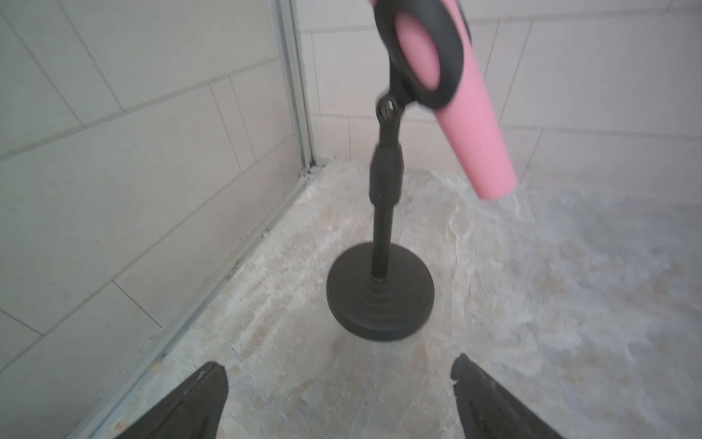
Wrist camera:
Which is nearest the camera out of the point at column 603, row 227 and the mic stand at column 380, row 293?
The mic stand at column 380, row 293
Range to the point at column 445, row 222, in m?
About 0.311 metres
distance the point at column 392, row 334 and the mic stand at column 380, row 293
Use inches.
About 1.4 inches
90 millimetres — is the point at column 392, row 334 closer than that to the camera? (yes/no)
No
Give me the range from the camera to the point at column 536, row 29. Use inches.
About 11.7 inches
